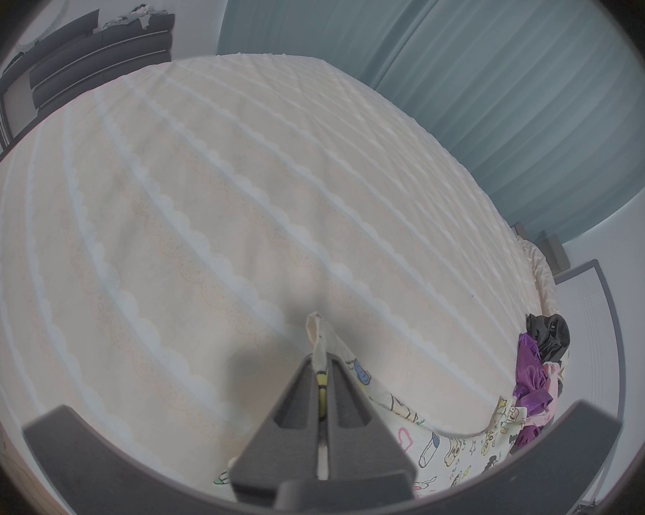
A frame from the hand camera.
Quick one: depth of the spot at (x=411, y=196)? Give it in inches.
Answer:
12.6 inches
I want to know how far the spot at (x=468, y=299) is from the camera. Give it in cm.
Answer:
27.0 centimeters
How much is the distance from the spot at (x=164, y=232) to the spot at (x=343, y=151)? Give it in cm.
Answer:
28.3 centimeters
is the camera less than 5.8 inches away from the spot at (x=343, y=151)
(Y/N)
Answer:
N
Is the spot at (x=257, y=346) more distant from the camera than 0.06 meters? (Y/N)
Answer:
Y
